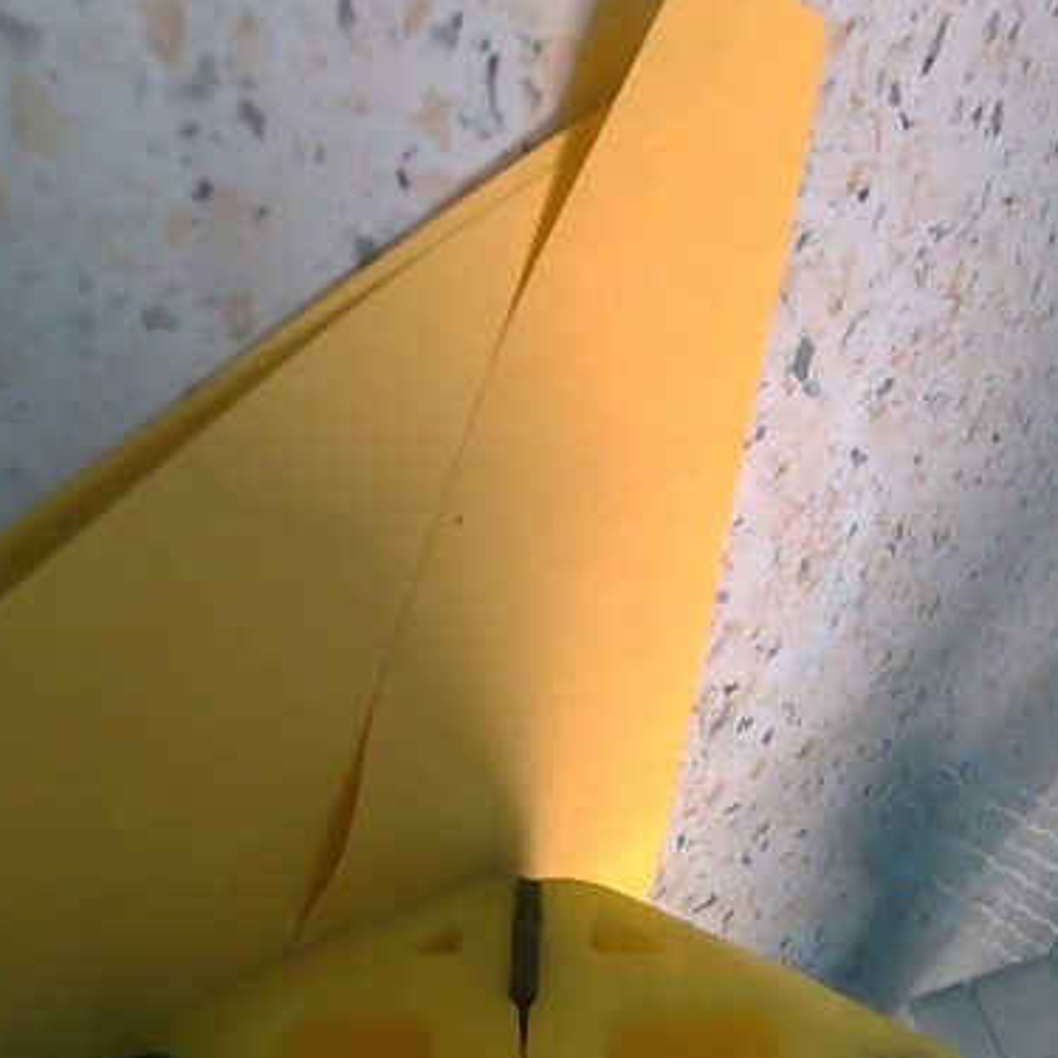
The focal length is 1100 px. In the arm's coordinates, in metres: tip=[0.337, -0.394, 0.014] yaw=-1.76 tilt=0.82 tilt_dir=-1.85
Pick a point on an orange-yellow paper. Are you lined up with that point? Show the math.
Orange-yellow paper: pixel (60, 811)
Spot straight below the gripper: (516, 933)
Error right in the image ≈ -0.032 m
Error up in the image ≈ 0.037 m
Image right, in the arm's axes = (cos(yaw), sin(yaw)) = (cos(-1.76), sin(-1.76)) = (-0.188, -0.982)
Image up, in the arm's axes = (-sin(yaw), cos(yaw)) = (0.982, -0.188)
Move = error right * image right + error up * image up = -0.032 * (-0.188, -0.982) + 0.037 * (0.982, -0.188) = (0.042, 0.024) m
Target = tip + move = (0.337, -0.394) + (0.042, 0.024) = (0.379, -0.370) m
Length of the move = sqrt(0.042^2 + 0.024^2) = 0.048 m
Lined up (within 0.02 m)? 0.048 >= 0.02, so no
